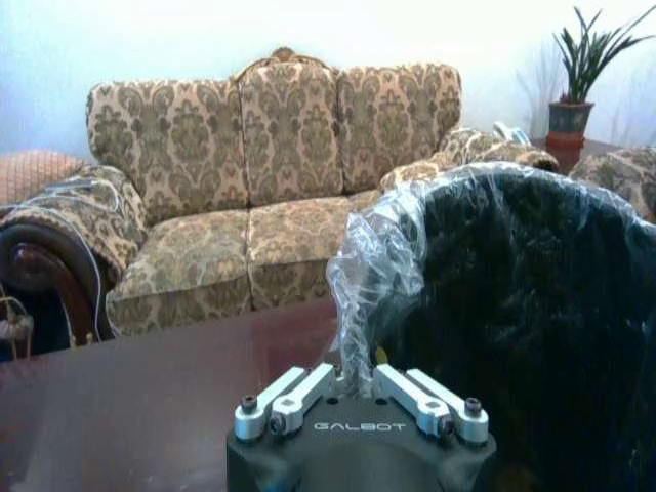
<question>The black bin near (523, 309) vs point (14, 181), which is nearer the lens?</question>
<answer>The black bin near (523, 309).</answer>
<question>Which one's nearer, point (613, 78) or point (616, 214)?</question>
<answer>Point (616, 214).</answer>
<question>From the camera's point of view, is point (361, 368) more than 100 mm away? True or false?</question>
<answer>True.</answer>
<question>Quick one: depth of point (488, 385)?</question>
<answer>Around 280 mm.</answer>
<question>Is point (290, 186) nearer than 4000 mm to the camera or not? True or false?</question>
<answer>True.</answer>
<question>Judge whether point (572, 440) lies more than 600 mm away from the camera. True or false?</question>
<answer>False.</answer>
